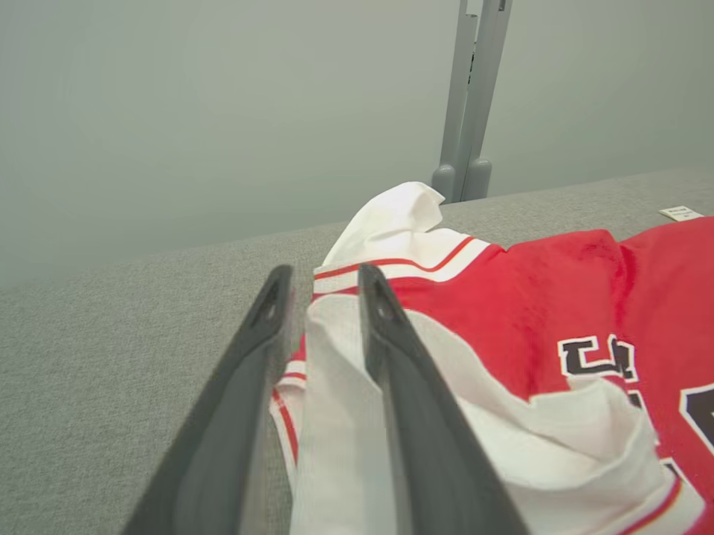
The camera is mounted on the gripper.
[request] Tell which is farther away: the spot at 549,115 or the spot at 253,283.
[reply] spot at 549,115
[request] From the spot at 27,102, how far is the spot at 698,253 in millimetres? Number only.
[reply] 710
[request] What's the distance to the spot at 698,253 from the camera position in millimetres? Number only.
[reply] 263
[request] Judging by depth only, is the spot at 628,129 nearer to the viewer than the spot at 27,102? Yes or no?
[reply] no
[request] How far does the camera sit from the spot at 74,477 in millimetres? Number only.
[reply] 162
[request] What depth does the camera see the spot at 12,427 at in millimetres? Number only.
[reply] 179
